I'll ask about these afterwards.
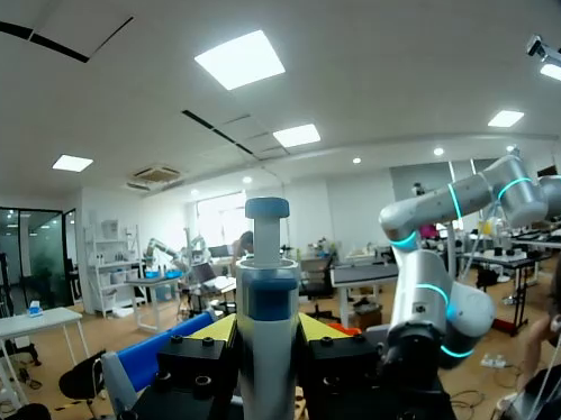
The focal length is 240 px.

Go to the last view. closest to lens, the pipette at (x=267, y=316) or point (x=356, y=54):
The pipette at (x=267, y=316).
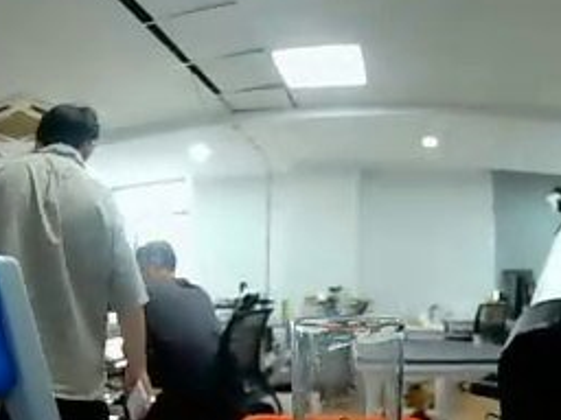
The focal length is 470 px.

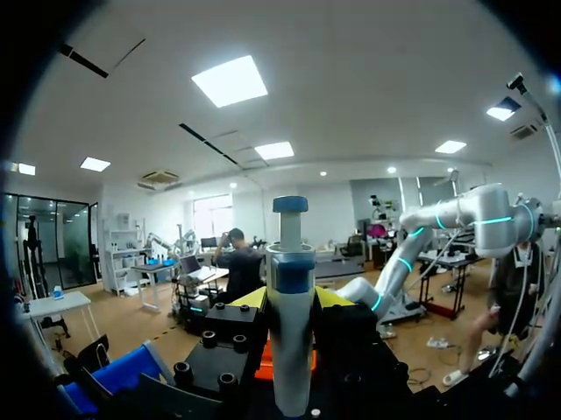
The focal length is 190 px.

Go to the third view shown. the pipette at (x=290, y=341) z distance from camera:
0.08 meters.
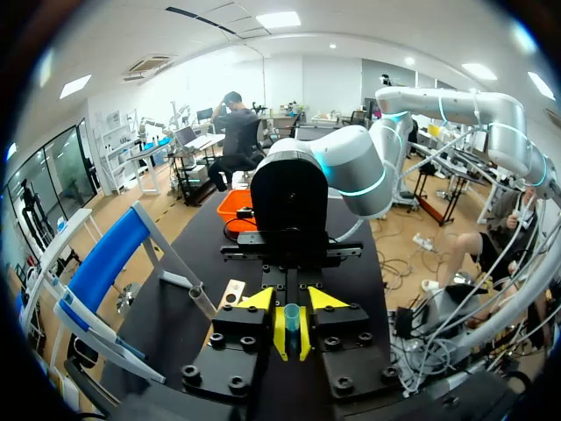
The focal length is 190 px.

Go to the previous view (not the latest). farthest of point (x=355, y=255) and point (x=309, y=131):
Point (x=355, y=255).
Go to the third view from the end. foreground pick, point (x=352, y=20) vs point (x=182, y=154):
Point (x=352, y=20).
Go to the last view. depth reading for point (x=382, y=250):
1.53 meters.
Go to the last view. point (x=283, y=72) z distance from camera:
3.81 meters.
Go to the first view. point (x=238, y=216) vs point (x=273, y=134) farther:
Point (x=238, y=216).
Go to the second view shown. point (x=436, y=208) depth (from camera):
5.18 meters.
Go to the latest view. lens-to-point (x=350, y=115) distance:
4.34 meters.
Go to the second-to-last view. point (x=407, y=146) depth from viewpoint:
2.97 meters.
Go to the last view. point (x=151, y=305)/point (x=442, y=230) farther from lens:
Point (x=442, y=230).
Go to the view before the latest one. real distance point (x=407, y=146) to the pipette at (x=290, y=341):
4.03 meters.
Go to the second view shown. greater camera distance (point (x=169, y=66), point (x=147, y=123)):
Point (x=147, y=123).
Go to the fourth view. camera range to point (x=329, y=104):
4.23 meters.
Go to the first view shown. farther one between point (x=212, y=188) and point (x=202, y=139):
Point (x=212, y=188).
